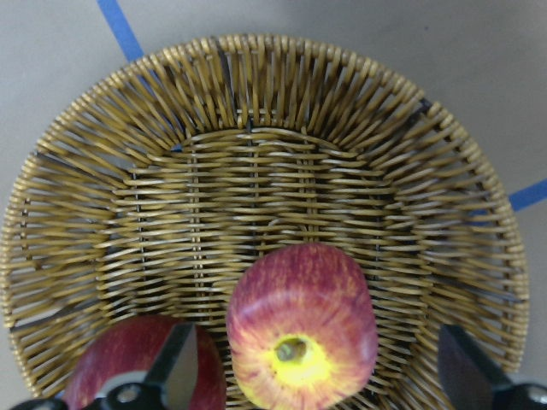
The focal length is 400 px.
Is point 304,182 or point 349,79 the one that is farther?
point 304,182

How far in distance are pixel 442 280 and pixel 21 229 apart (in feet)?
0.72

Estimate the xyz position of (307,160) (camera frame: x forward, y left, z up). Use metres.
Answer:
(0.215, -0.014, 0.024)

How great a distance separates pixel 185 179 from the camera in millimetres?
221

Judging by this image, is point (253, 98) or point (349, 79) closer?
point (349, 79)

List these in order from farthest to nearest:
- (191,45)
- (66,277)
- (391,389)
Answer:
(391,389) > (66,277) > (191,45)

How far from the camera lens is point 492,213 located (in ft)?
0.61

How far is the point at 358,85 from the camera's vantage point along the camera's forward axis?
17.7cm

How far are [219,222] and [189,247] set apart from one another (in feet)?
0.07

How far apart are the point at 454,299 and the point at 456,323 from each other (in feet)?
0.04

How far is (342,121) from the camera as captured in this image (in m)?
0.20

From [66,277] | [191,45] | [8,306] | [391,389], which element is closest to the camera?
[191,45]

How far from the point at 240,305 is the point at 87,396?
7.7cm

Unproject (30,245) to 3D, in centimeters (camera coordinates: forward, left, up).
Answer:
(19.9, 12.6, -2.0)

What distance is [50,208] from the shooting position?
0.657ft

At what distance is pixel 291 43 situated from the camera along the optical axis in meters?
0.17

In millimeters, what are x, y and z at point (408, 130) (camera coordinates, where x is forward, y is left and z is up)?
(187, -60, 35)

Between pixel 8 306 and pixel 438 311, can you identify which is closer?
pixel 8 306

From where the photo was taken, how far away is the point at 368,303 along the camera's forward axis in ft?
0.56

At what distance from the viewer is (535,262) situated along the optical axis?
22.7 cm

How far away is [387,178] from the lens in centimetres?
21.0

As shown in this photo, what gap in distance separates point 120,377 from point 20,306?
130 mm

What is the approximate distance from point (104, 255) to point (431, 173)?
0.18m
